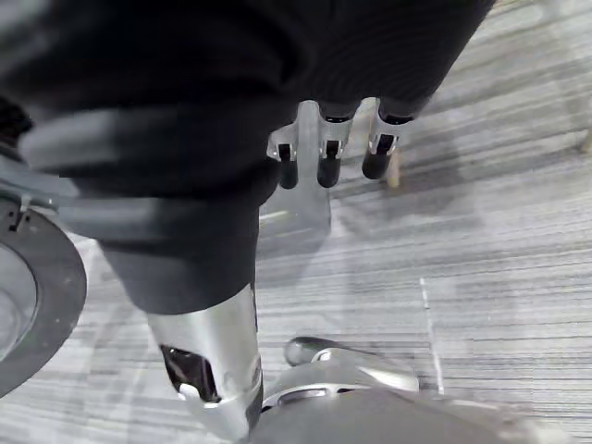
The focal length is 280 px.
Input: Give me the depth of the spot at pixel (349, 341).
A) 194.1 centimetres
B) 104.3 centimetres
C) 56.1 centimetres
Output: C)
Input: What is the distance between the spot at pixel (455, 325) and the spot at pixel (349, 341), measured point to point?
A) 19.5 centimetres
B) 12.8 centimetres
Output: A)
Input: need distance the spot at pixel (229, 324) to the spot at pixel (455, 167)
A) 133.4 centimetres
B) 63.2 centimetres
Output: B)
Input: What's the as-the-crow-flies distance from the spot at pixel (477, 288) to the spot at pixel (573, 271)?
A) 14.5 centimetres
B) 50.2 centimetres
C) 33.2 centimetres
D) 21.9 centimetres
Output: A)
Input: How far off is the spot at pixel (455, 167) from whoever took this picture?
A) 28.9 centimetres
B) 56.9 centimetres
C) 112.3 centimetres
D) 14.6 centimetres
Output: B)
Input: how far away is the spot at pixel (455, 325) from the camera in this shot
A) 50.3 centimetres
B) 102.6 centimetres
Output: A)
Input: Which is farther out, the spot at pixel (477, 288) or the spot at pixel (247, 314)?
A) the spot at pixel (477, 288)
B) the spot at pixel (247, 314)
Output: A)
